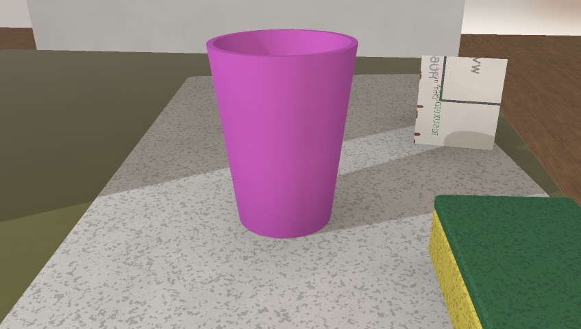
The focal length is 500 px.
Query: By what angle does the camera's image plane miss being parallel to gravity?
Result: about 24°
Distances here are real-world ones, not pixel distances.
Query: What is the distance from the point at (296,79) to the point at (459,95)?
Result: about 6.9 inches
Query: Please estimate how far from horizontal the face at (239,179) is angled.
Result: about 83°
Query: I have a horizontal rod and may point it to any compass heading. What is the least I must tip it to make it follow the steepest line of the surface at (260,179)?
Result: about 83°
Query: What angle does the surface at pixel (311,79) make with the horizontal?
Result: about 83°
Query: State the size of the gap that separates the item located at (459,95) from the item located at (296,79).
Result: about 4.1 inches
